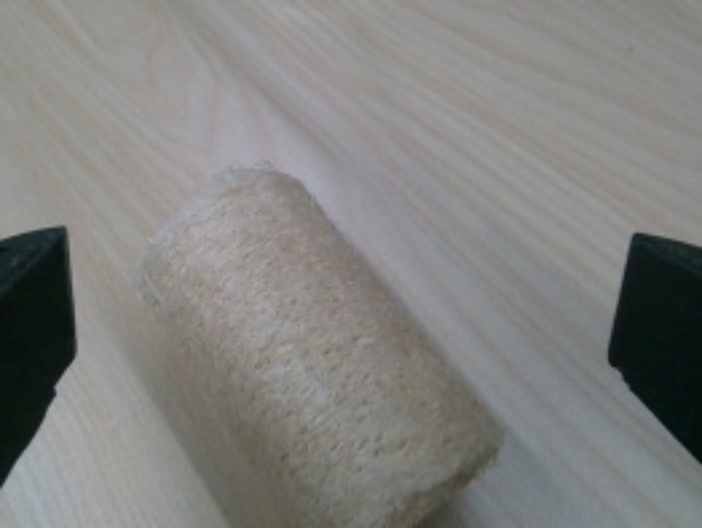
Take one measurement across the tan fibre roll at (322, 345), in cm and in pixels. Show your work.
Physical size ≈ 4.3 cm
Edge pixels: (229, 422), (386, 293)
Size in the image = sqrt((386 - 229)^2 + (422 - 293)^2) = 203 px
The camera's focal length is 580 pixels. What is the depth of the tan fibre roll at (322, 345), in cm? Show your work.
Depth = focal length * physical size / size in the image = 580 * 4.3 / 203 = 12.3 cm
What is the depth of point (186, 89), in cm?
22.0
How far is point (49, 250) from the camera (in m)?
0.079
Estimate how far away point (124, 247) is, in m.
0.183
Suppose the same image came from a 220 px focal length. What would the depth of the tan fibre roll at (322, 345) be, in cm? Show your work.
Depth = focal length * physical size / size in the image = 220 * 4.3 / 203 = 4.7 cm
